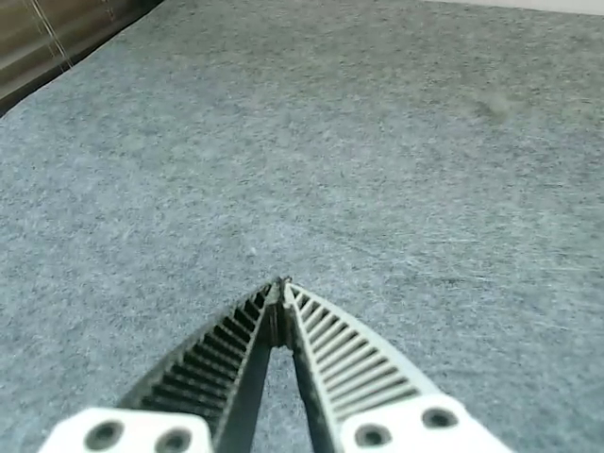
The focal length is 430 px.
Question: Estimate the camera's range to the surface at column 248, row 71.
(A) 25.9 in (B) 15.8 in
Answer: B

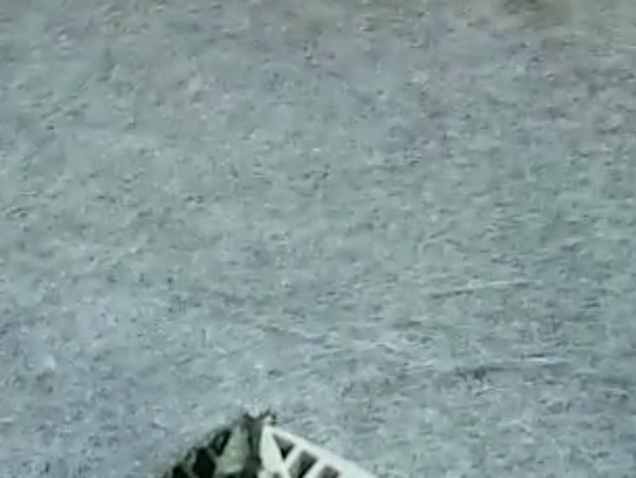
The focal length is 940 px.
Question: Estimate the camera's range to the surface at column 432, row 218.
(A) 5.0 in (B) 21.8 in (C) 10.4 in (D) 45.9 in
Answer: C

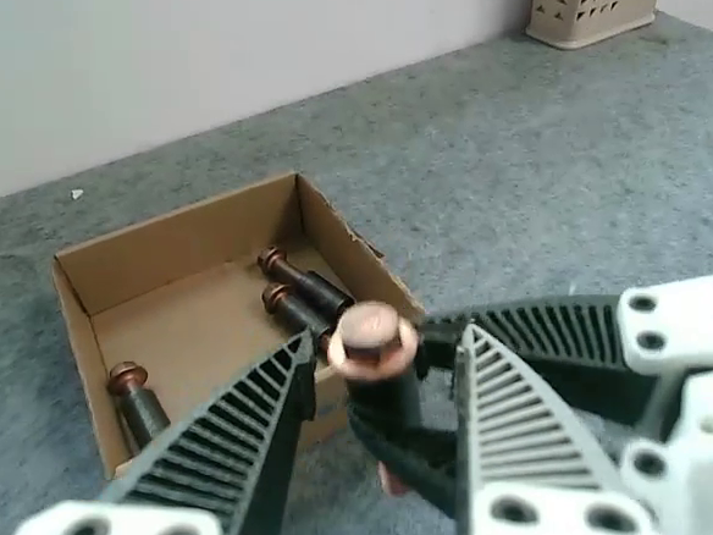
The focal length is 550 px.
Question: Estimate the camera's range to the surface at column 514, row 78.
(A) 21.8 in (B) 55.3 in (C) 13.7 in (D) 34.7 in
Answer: A

